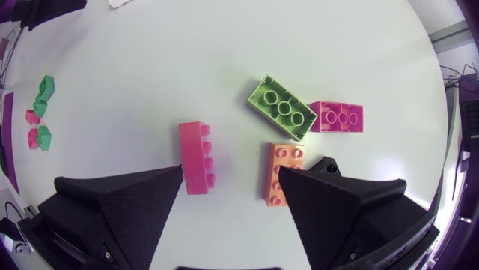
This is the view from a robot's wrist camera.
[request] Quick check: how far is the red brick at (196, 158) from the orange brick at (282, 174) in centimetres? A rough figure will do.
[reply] They're about 7 cm apart.
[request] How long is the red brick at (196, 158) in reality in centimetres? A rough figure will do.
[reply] I'd guess 6 cm.
